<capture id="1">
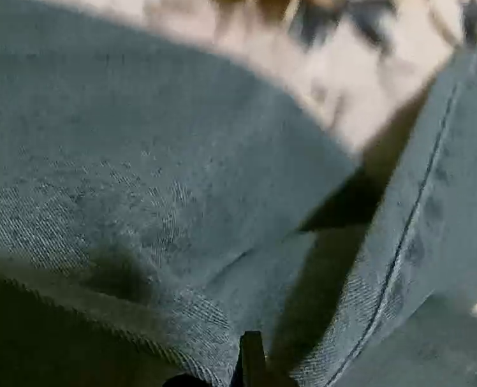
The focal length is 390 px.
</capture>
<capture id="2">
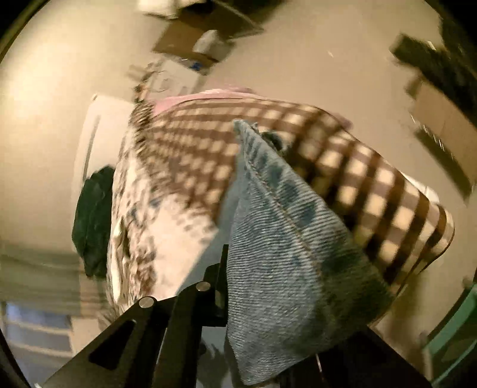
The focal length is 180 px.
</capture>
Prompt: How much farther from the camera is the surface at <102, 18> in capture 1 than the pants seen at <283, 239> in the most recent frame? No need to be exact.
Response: 53 millimetres.

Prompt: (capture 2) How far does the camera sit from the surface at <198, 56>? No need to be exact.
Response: About 1255 millimetres.

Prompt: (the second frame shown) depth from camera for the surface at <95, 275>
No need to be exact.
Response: About 1044 millimetres.

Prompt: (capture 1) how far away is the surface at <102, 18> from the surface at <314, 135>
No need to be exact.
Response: About 86 millimetres.

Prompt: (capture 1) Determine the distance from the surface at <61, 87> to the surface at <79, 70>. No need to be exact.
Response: About 9 millimetres.

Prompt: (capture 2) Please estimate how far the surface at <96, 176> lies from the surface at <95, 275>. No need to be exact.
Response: About 826 millimetres.

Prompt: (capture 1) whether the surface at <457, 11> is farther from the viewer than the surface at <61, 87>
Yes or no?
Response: Yes.

